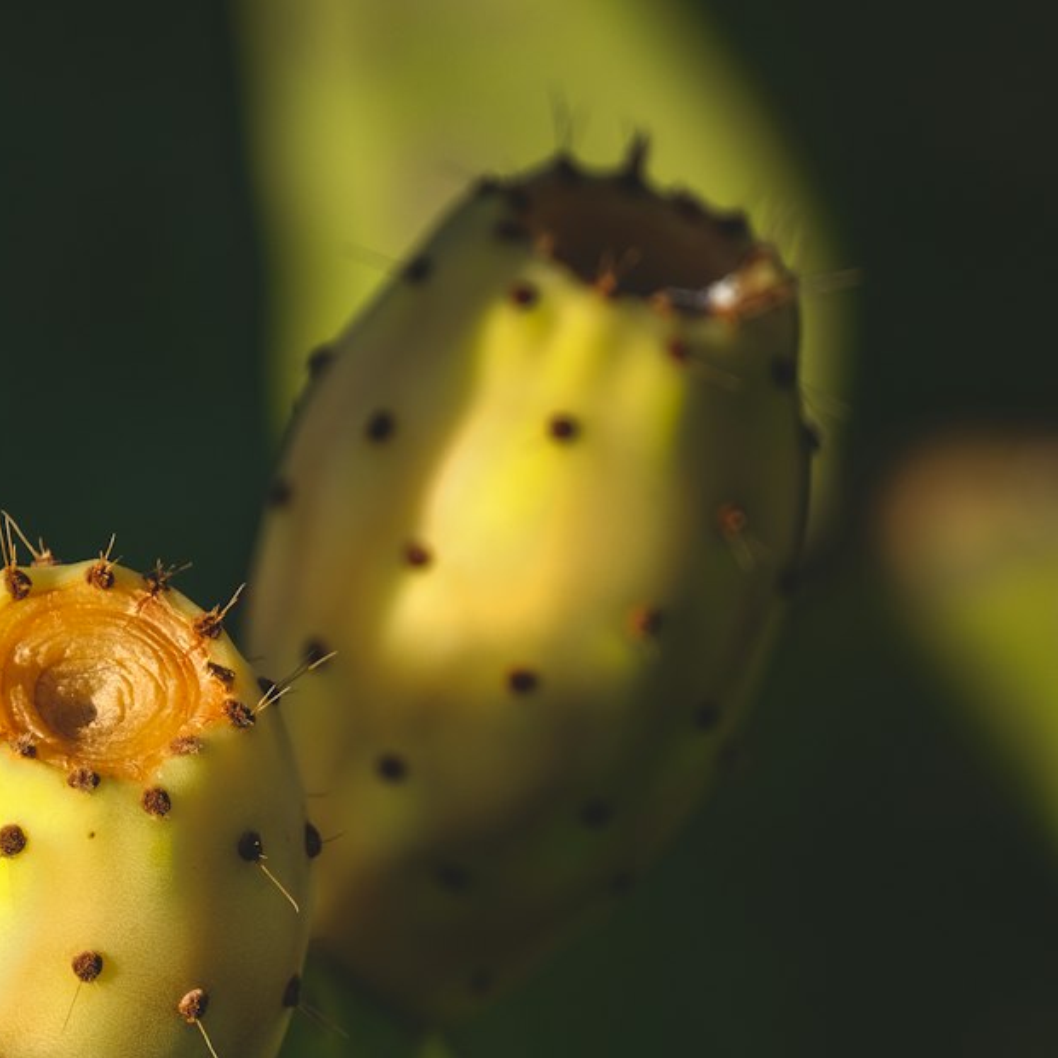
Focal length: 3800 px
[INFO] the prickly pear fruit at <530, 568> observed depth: 11.8 in.
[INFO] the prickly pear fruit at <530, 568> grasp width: 1.6 in.
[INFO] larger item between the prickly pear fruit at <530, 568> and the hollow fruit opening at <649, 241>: The prickly pear fruit.
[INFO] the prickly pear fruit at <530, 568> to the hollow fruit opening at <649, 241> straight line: 1.3 in.
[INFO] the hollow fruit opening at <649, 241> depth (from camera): 12.2 in.
